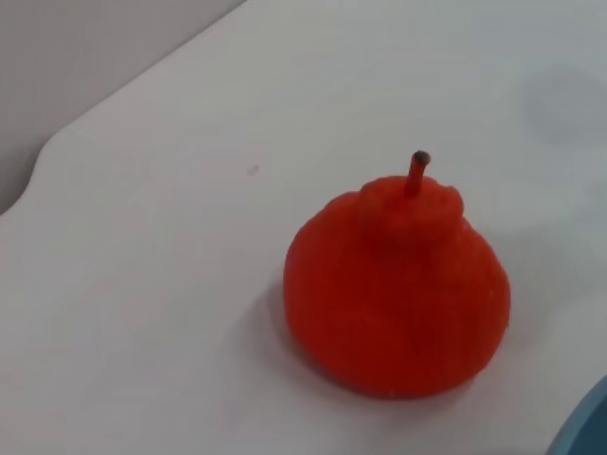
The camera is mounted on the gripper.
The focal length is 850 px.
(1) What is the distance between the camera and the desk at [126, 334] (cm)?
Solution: Approximately 33.7cm
